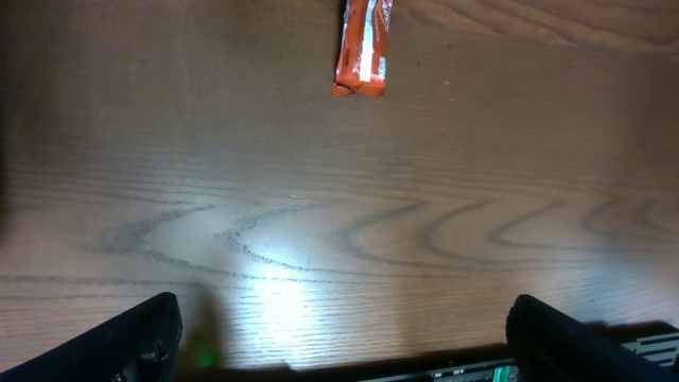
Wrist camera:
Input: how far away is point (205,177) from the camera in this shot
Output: Around 32.3 cm.
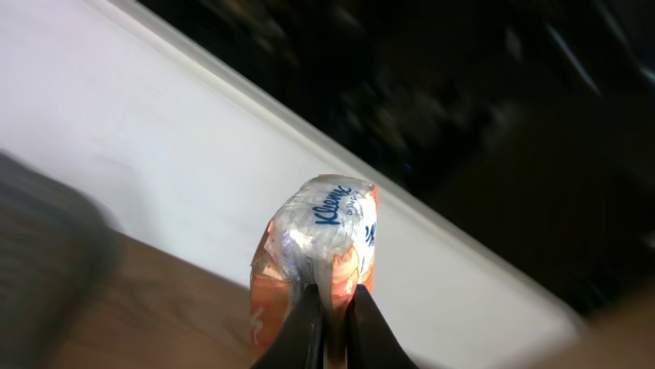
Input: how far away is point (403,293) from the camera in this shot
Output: Around 79.8 cm.
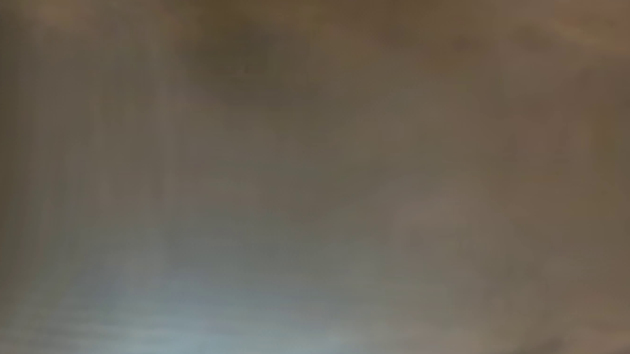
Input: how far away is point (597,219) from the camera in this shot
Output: Around 37.9 cm.
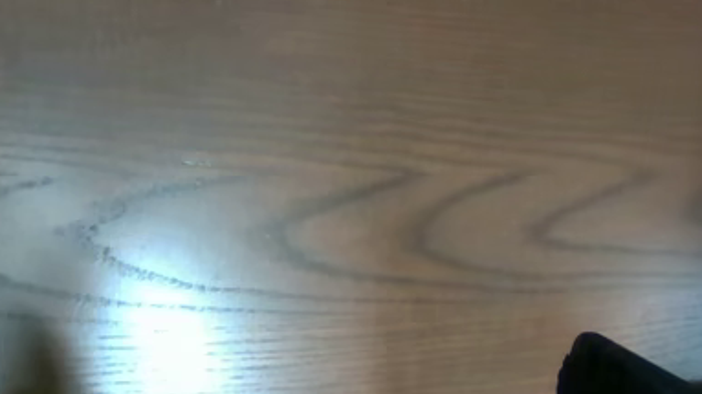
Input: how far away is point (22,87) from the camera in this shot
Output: Around 29.2 cm.
